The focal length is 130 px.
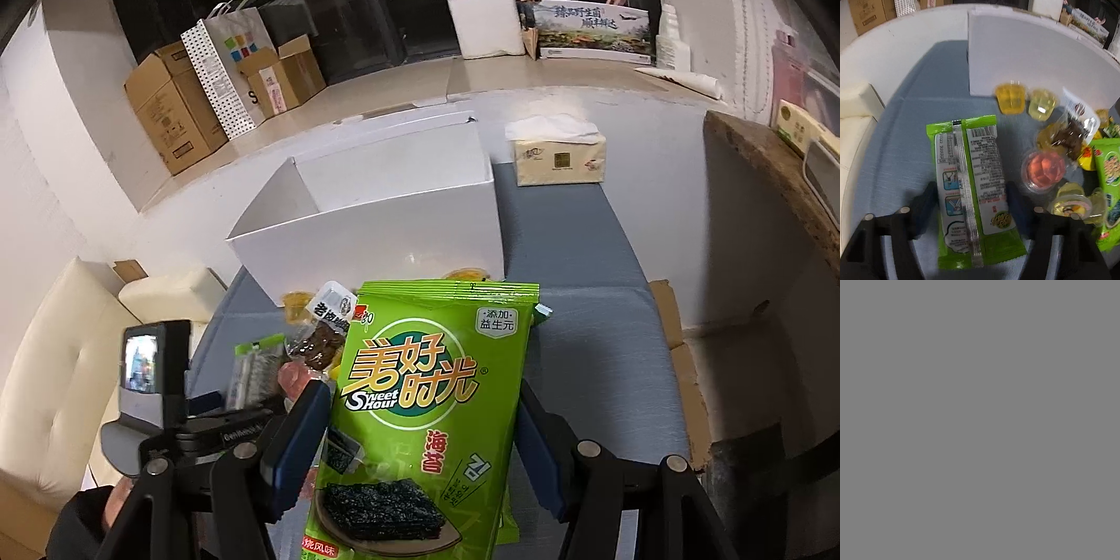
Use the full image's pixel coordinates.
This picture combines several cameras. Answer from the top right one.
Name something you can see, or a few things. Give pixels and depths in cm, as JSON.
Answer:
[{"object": "jerky pouch", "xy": [1069, 138], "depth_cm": 11.1}, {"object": "packet", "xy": [972, 183], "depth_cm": 10.3}, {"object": "blue-grey tabletop", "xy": [893, 151], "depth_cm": 13.4}]

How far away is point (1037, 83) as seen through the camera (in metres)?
0.155

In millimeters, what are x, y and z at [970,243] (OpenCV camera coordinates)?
(-6, 79, 79)

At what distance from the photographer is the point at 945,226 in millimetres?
85

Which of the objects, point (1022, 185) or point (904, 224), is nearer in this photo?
point (904, 224)

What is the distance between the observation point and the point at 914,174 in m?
0.123

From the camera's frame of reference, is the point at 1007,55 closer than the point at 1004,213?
No

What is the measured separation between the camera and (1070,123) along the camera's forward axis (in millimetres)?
118

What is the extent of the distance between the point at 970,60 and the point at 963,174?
0.123 m

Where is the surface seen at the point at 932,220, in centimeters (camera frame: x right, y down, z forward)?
(-4.4, 7.6, 10.2)

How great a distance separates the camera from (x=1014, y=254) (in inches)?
2.78

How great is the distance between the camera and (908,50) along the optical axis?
34.0 centimetres

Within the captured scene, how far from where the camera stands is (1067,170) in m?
0.135

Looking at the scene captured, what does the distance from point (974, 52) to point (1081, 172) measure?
7.70 inches

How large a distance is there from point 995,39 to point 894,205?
202 mm

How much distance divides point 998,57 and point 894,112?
15.9cm

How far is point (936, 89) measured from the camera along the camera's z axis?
188 mm

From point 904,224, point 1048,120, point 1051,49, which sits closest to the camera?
point 904,224
